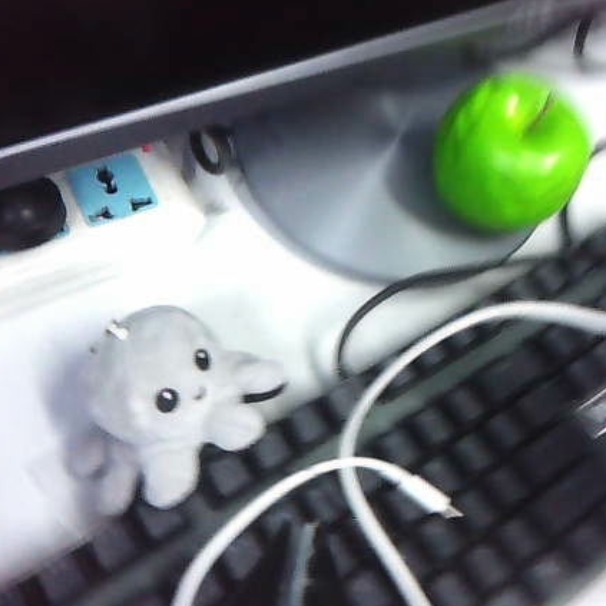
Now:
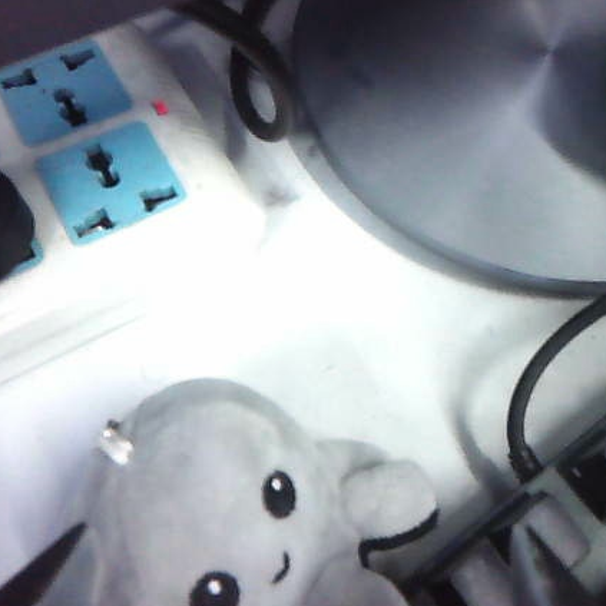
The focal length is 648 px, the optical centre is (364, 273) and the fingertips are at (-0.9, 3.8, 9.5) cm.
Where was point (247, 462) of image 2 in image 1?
[187, 341]
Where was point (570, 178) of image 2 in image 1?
[398, 215]
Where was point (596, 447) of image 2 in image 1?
[384, 364]
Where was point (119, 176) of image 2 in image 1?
[117, 187]
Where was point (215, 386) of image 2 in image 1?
[173, 307]
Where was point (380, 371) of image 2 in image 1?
[266, 320]
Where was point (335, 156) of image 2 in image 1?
[254, 187]
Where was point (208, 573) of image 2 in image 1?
[164, 388]
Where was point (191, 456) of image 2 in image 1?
[159, 336]
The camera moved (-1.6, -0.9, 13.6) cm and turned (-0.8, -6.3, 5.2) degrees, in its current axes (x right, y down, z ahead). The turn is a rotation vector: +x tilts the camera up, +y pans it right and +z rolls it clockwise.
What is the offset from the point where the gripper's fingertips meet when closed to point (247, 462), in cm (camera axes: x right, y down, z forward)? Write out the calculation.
In image 1: (187, 341)
Lens distortion: small
Corrected for the turn = (187, 341) rotated by (0.8, 6.3, -5.2) degrees = (268, 343)
Shift in y = 343 - 462 = -119 px
Pixels from centre = 343 - 273 = 70 px
Depth = (focal length × move down - pixels from centre × move ahead) / shift = (648 × (-0.9) - 70 × 13.6) / (-119) = (-583.2 - 952) / (-119) = -1535.2 / (-119) = 12.9 cm
Right of the camera = (x - centre x) × depth / focal length = (247 - 364) × 12.9 / 648 = -2.3 cm
Down from the camera = (y - centre y) × depth / focal length = (462 - 273) × 12.9 / 648 = 3.8 cm
Offset = (right, down, depth) - fingertips = (-2.3, 3.8, 12.9) - (-0.9, 3.8, 9.5) = (-1.4, 0.0, 3.4) cm
Between the fingers? no
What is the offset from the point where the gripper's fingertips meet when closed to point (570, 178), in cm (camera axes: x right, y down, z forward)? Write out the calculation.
In image 1: (398, 215)
Lens distortion: small
Corrected for the turn = (398, 215) rotated by (0.8, 6.3, -5.2) degrees = (464, 199)
Shift in x = 464 - 570 = -106 px
Pixels from centre = 464 - 364 = 100 px
Depth = (focal length × move right - pixels from centre × move ahead) / shift = (648 × (-1.6) - 100 × 13.6) / (-106) = (-1036.8 - 1360) / (-106) = -2396.8 / (-106) = 22.6 cm
Right of the camera = (x - centre x) × depth / focal length = (570 - 364) × 22.6 / 648 = 7.2 cm
Down from the camera = (y - centre y) × depth / focal length = (178 - 273) × 22.6 / 648 = -3.3 cm
Offset = (right, down, depth) - fingertips = (7.2, -3.3, 22.6) - (-0.9, 3.8, 9.5) = (8.1, -7.1, 13.1) cm
Between the fingers? no
